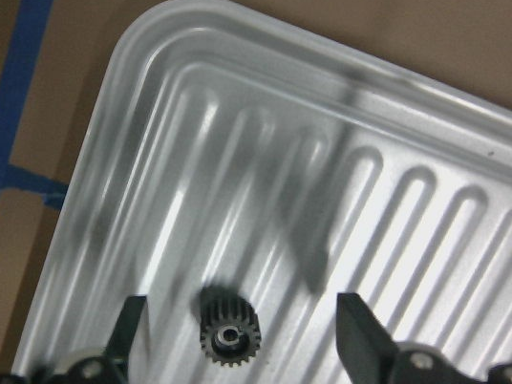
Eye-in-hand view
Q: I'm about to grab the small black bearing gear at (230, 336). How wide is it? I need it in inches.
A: 0.8 inches.
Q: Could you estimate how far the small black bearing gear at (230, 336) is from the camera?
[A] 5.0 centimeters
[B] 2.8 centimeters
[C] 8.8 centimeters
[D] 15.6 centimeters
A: D
